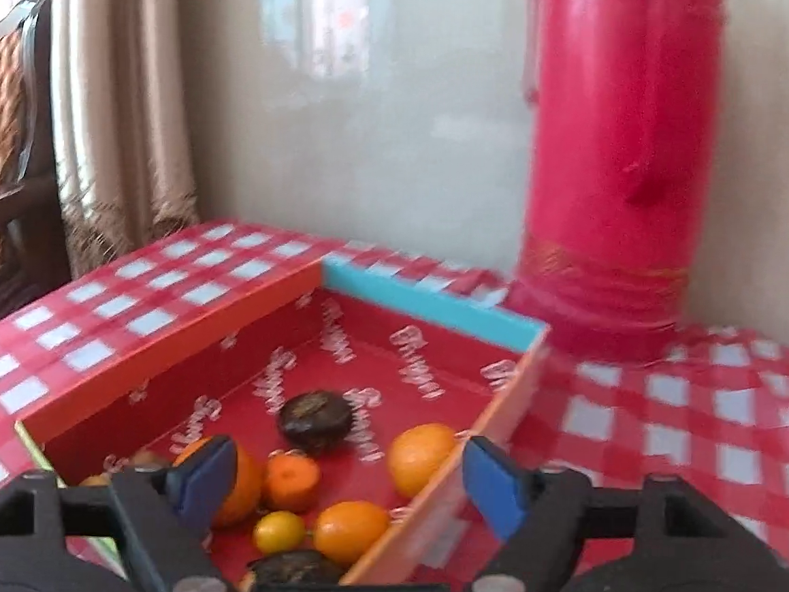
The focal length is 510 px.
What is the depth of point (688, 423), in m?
0.285
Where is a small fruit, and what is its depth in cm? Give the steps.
Location: (291, 481)
Opposite edges: (265, 479), (319, 486)
Size in the image = √((319 - 265)² + (486 - 479)²) = 54 px
Physical size ≈ 2.6 cm
Depth = focal length · physical size / size in the image = 510 · 2.6 / 54 = 24.6 cm
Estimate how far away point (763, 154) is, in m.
0.333
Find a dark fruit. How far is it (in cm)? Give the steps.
Location: (315, 420)
Opposite edges: (283, 438), (351, 403)
Size in the image = √((351 - 283)² + (438 - 403)²) = 76 px
Physical size ≈ 4.1 cm
Depth = focal length · physical size / size in the image = 510 · 4.1 / 76 = 27.5 cm
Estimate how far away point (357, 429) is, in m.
0.295
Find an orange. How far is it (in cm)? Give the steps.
Location: (419, 457)
Opposite edges: (392, 482), (444, 425)
Size in the image = √((444 - 392)² + (482 - 425)²) = 77 px
Physical size ≈ 3.7 cm
Depth = focal length · physical size / size in the image = 510 · 3.7 / 77 = 24.5 cm
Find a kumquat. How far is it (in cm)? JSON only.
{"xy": [278, 531], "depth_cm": 20.9}
